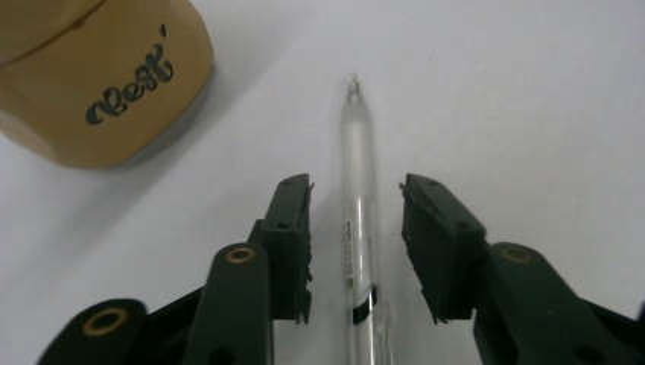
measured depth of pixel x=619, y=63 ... 14 cm.
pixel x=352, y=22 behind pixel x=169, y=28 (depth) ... 4 cm.
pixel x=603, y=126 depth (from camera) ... 13 cm.
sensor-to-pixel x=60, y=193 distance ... 14 cm.
